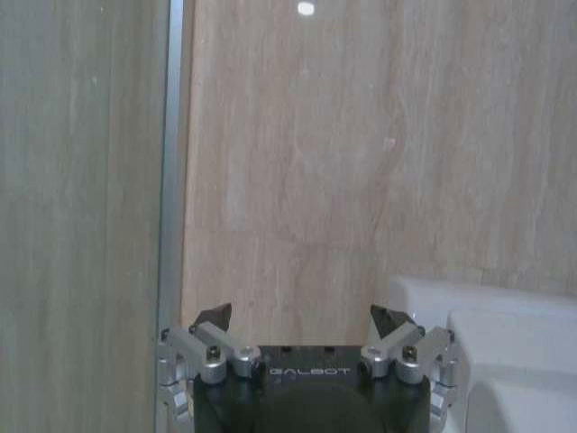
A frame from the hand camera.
pixel <199, 287> distance to camera (m) = 0.570
pixel <4, 231> depth estimate (m) = 0.577
dist pixel <146, 304> to pixel <101, 328> (m) = 0.105
pixel <101, 328> z distance from camera (m) = 0.581
Distance (pixel <4, 231>, pixel <199, 287>) (m) = 0.396
viewer distance to pixel <146, 304> (m) = 0.569
